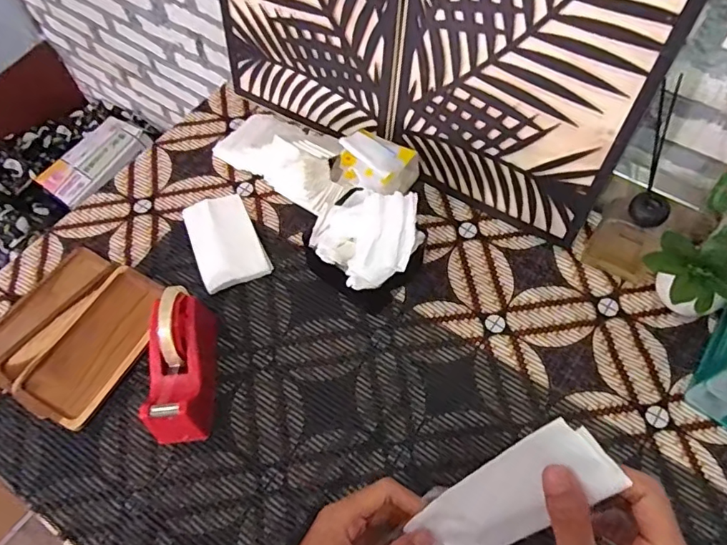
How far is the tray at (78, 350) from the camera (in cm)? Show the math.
Endpoints: (151, 279), (37, 416)
Real size ≈ 22.8 cm
Size in the image = √((151 − 37)² + (416 − 279)²) = 178 px
Focal length ≈ 530 px
Distance = focal length × real size / size in the image = 530 × 22.8 / 178 = 67.9 cm
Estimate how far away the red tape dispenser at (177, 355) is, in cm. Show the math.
Endpoints: (184, 287), (163, 444)
Real size ≈ 18.6 cm
Size in the image = √((184 − 163)² + (444 − 287)²) = 158 px
Distance = focal length × real size / size in the image = 530 × 18.6 / 158 = 62.4 cm
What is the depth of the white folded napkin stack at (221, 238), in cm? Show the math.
Endpoints: (211, 198), (240, 283)
Real size ≈ 13.1 cm
Size in the image = √((240 − 211)² + (283 − 198)²) = 90 px
Distance = focal length × real size / size in the image = 530 × 13.1 / 90 = 77.1 cm
